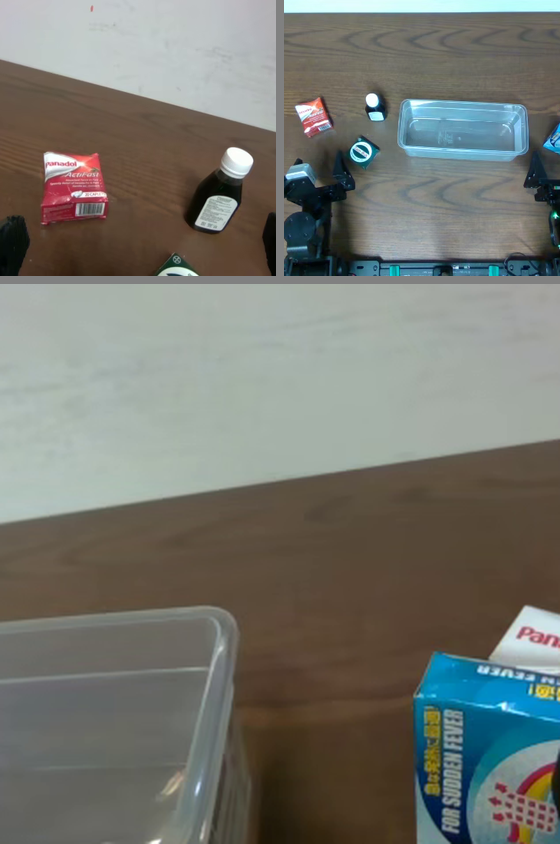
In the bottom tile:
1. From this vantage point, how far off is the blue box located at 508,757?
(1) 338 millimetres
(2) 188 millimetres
2
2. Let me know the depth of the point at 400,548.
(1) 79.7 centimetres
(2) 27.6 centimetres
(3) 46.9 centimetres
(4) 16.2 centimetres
3
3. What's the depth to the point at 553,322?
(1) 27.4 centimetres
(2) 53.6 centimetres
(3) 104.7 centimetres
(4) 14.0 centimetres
2
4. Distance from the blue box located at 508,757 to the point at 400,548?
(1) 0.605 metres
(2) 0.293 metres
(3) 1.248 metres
2
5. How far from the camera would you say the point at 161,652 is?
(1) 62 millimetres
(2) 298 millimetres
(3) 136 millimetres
2
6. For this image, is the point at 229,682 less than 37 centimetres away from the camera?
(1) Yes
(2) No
1
